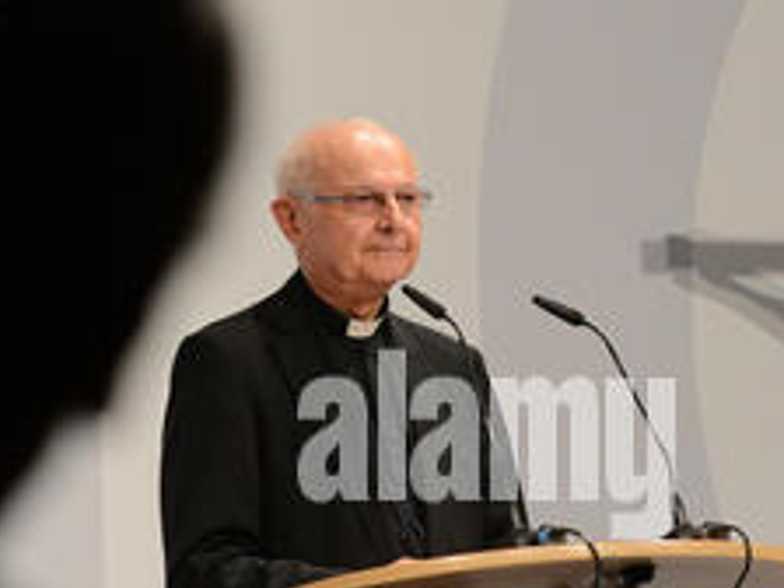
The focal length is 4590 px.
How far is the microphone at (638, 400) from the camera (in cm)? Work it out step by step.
Edge pixels: (556, 298), (693, 535)
True size parallel to the image plane ~ 38.9 cm
Size in the image = sqrt((693 - 556)**2 + (535 - 298)**2) = 274 px
Depth = focal length * true size / size in the image = 4590 * 38.9 / 274 = 651.6 cm
